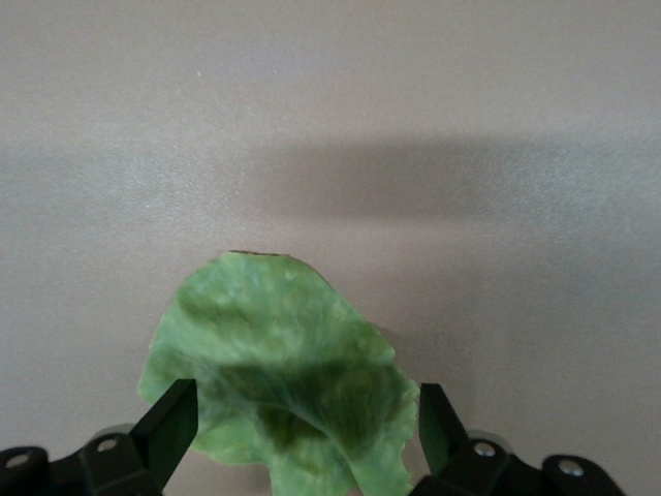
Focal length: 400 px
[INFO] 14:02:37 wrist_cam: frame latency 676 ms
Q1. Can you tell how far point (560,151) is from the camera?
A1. around 0.161 m

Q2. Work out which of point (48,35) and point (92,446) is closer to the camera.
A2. point (92,446)

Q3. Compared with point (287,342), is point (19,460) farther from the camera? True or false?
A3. false

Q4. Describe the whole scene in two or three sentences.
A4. A green leaf that looks like lettuce or cabbage lies on a plain greyish surface, near the bottom of the view. Two black gripper fingers with visible screws reach in from the lower corners, one on each side of the leaf. Soft shadows fall across the surface and the leaf.

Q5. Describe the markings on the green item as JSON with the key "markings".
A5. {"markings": "mottled lighter and darker green with pale veins"}

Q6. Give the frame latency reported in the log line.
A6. 676 ms

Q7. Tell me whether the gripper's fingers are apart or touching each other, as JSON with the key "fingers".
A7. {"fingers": "apart"}

